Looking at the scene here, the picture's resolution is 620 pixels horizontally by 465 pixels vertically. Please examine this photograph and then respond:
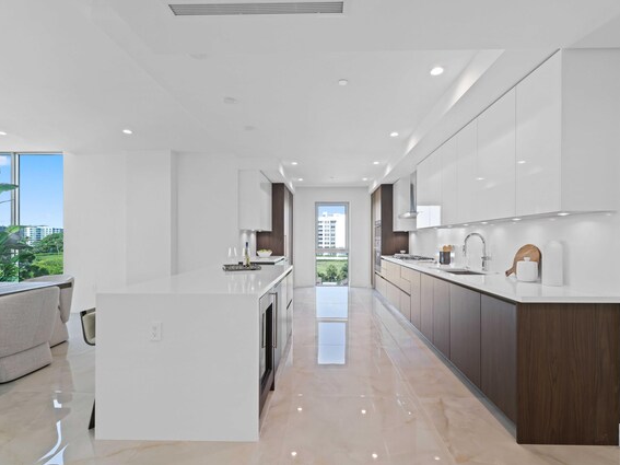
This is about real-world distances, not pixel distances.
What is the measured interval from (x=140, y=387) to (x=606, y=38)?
133 inches

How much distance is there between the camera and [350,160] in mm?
6065

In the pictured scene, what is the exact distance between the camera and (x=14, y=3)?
2.16 meters

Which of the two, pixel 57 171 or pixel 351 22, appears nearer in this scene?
pixel 351 22

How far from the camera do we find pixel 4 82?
3.30m

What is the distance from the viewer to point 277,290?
10.5 feet

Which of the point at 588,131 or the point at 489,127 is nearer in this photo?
the point at 588,131

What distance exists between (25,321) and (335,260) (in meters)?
6.89

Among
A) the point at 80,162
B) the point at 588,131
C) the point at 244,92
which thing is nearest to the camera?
the point at 588,131

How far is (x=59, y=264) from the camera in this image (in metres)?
6.21

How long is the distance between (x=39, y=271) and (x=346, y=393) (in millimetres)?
6106

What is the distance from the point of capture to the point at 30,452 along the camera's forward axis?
79.8 inches

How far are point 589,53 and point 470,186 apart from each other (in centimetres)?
148

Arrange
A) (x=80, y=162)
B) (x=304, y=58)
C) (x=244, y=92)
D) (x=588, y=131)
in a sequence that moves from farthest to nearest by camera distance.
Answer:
(x=80, y=162) > (x=244, y=92) > (x=304, y=58) > (x=588, y=131)

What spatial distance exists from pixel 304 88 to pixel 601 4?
6.98 feet

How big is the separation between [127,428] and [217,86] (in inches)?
108

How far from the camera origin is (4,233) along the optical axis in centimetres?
565

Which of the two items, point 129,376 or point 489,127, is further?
point 489,127

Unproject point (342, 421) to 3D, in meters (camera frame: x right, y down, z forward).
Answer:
(0.22, 1.25, 2.33)

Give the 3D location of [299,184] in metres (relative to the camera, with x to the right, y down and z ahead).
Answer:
(-0.27, -1.21, 8.82)

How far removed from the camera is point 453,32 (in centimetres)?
188

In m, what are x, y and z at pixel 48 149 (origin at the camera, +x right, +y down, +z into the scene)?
(-4.24, -1.35, 5.74)

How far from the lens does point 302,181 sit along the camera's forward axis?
8.31 m
